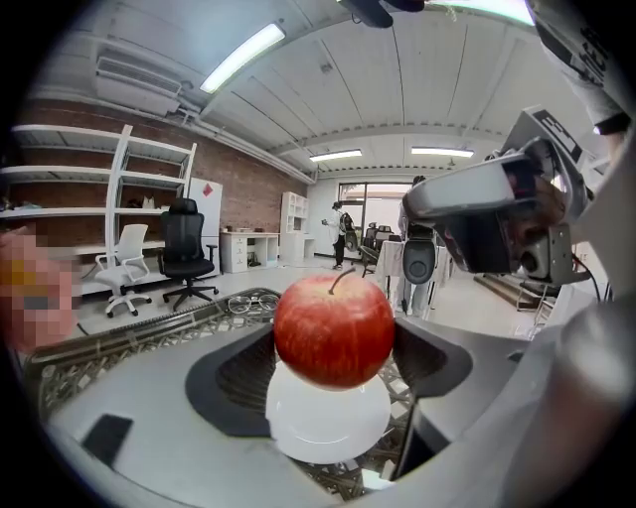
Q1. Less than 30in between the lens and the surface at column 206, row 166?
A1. nope

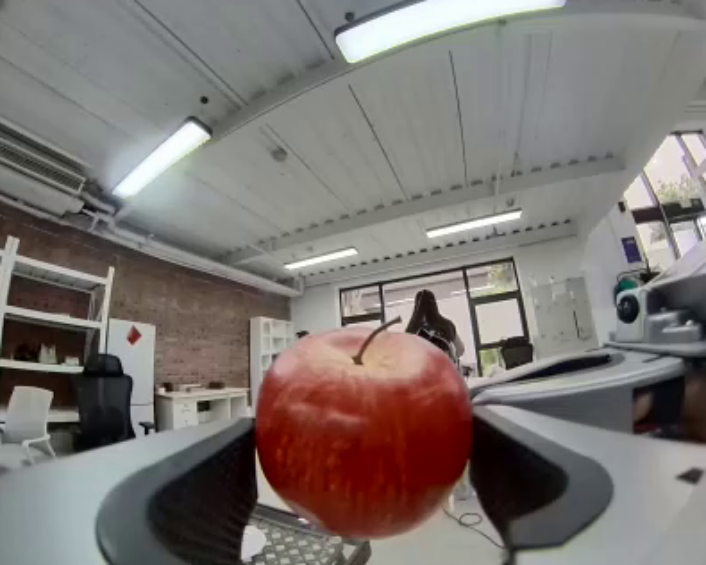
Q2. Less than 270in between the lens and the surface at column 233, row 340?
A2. yep

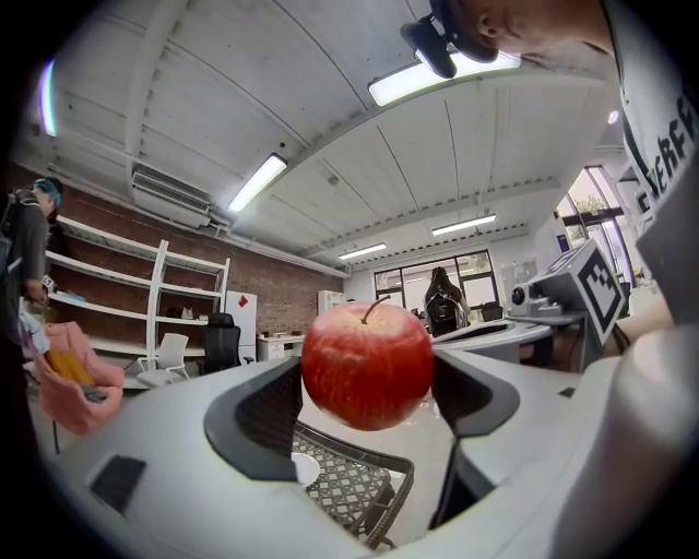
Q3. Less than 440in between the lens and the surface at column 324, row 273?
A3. yep

